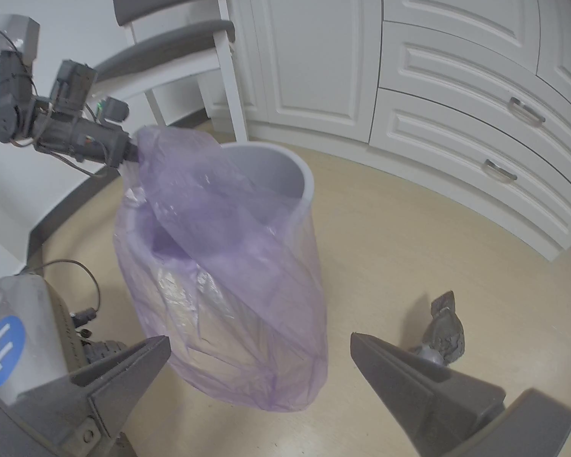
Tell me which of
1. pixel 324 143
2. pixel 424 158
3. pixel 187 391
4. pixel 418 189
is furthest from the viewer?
pixel 324 143

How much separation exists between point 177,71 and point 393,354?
49.5cm

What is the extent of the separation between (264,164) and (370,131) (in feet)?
1.51

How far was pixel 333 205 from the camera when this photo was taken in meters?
0.54

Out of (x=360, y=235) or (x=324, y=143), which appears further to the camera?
(x=324, y=143)

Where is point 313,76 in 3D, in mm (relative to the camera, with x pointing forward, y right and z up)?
(539, 100, 477)

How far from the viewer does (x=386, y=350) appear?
70mm

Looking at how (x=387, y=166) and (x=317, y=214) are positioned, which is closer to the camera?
(x=317, y=214)

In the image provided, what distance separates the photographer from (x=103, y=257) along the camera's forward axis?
44.2 centimetres

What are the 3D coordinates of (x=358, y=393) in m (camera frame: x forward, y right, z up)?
(0.252, 0.127, -0.260)

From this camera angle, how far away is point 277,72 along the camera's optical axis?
0.58 metres

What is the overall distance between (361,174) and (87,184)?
1.19m

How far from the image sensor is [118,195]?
2.161 ft

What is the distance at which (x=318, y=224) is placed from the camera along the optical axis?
0.50 meters

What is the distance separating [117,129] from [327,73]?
0.58m

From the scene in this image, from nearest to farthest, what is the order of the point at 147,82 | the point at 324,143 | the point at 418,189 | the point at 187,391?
the point at 187,391 < the point at 147,82 < the point at 418,189 < the point at 324,143

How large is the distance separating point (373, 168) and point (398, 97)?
256mm

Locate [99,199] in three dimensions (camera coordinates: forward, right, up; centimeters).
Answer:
(66.0, -83.9, 15.0)

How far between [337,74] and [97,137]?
0.61 meters

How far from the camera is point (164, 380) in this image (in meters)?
0.25

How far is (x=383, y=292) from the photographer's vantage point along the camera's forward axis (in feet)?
1.21

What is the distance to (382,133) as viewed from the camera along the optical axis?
55.2 centimetres

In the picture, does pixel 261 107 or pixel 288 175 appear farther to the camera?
pixel 261 107
